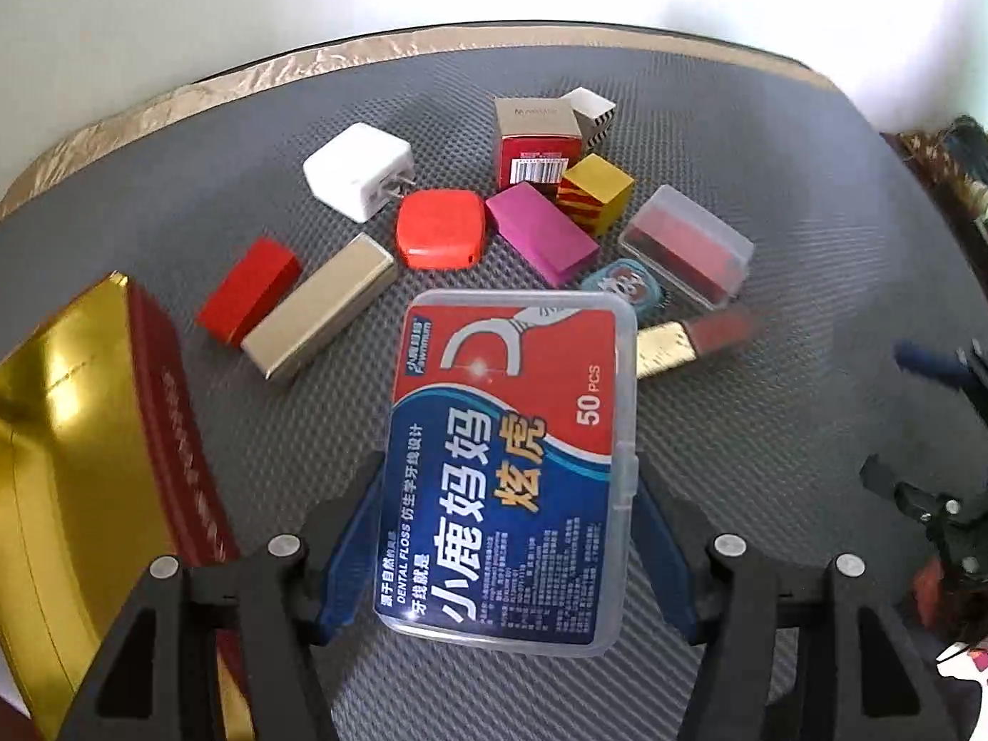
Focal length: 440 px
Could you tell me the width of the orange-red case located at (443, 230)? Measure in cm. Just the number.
4.4
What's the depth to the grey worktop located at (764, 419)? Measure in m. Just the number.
0.189
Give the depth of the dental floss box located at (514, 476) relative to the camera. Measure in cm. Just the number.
9.7
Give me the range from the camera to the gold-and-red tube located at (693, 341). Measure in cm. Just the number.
19.0
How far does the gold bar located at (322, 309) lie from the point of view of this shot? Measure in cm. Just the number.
17.9
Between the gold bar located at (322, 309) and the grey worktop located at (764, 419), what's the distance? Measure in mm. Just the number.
214
